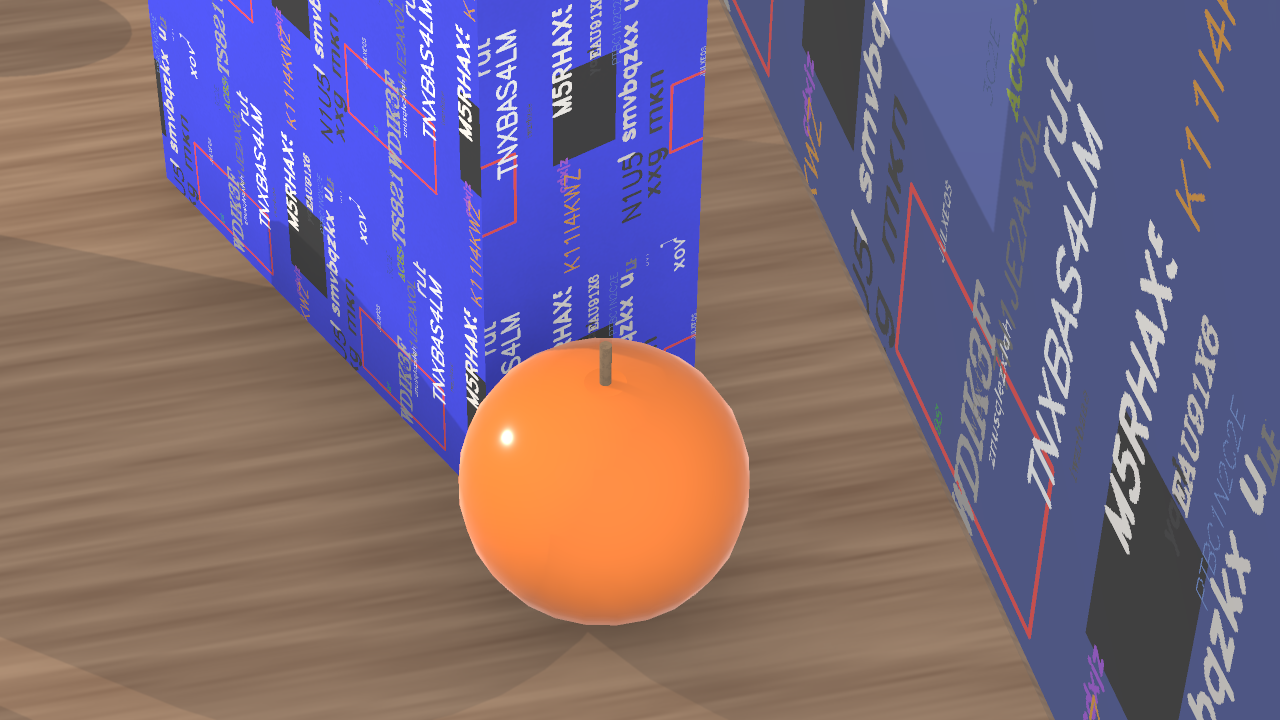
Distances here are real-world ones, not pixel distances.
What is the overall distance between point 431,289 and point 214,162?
3.88 inches

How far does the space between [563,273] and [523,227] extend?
0.066ft

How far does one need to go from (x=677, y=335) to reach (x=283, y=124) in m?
0.10

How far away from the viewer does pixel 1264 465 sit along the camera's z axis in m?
0.66

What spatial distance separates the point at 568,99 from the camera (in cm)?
64.7

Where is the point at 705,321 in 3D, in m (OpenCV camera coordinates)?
(0.015, -0.009, 0.755)

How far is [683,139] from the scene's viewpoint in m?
0.68

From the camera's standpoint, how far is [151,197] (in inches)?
30.94

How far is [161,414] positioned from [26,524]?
0.04 meters

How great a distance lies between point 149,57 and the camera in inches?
32.61

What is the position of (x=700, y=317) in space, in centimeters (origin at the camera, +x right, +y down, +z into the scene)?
(1.4, -1.0, 75.6)

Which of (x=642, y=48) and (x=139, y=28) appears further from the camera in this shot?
(x=139, y=28)

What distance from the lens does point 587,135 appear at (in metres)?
0.66

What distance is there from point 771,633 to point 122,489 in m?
0.15

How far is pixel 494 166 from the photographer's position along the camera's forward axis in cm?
64.5

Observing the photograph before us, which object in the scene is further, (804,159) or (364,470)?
(804,159)

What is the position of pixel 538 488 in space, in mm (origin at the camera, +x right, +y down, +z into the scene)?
(-21, 26, 646)

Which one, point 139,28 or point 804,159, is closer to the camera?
point 139,28

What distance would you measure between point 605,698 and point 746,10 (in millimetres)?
411

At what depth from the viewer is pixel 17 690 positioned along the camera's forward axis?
66.5 centimetres

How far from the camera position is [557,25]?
0.63 metres

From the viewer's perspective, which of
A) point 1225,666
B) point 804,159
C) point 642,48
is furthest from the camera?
point 804,159

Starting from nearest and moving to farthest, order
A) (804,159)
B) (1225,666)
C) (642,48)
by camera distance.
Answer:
(642,48) → (1225,666) → (804,159)
